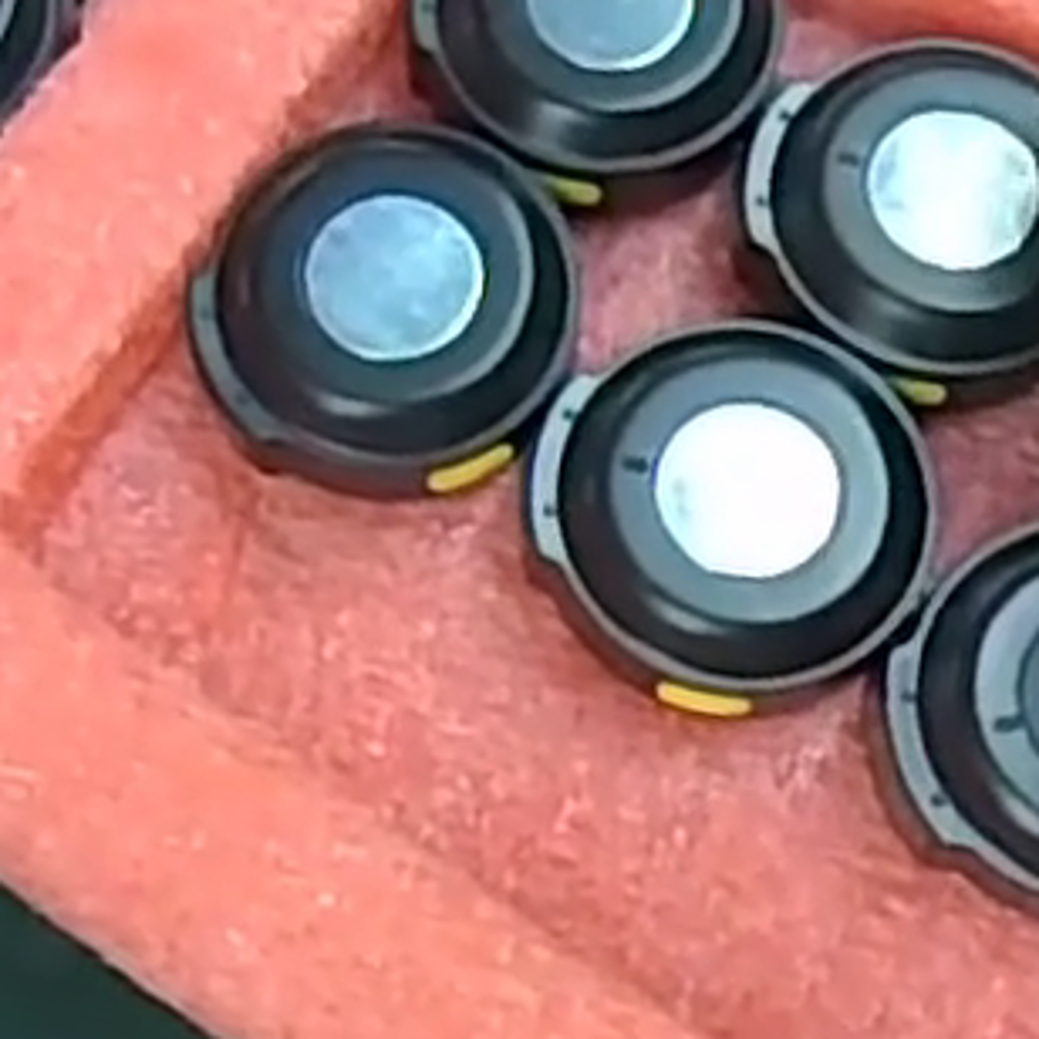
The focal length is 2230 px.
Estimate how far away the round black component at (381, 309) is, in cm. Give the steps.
Endpoints: (185, 309), (578, 309)
Physical size ≈ 3.2 cm
Apparent size = 578 − 185 = 393 px
Depth = focal length × physical size ÷ apparent size = 2230 × 3.2 ÷ 393 = 18.2 cm
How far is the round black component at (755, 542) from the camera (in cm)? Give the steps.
Endpoints: (525, 519), (936, 519)
Physical size ≈ 3.2 cm
Apparent size = 936 − 525 = 411 px
Depth = focal length × physical size ÷ apparent size = 2230 × 3.2 ÷ 411 = 17.4 cm
